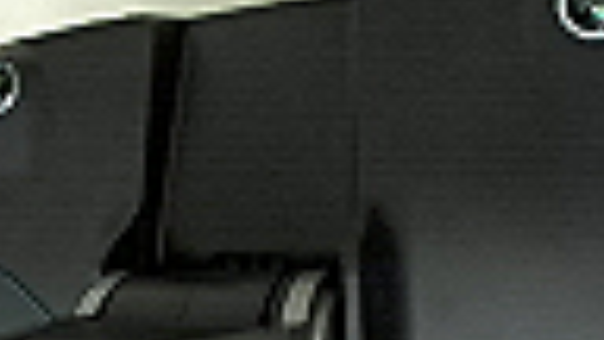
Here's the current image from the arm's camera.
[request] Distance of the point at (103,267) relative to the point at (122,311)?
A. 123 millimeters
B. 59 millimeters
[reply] A
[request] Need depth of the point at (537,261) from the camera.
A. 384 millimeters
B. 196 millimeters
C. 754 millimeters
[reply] A
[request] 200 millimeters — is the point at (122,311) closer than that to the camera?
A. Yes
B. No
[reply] B
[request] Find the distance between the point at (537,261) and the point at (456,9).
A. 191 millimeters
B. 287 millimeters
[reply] A
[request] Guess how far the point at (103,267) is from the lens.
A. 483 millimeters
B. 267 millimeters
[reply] A
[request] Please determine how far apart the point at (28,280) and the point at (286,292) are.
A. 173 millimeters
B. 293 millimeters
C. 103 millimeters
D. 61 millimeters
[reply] B
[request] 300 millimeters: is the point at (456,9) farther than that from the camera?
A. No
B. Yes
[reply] B
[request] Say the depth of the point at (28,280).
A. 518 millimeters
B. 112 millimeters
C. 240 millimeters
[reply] A
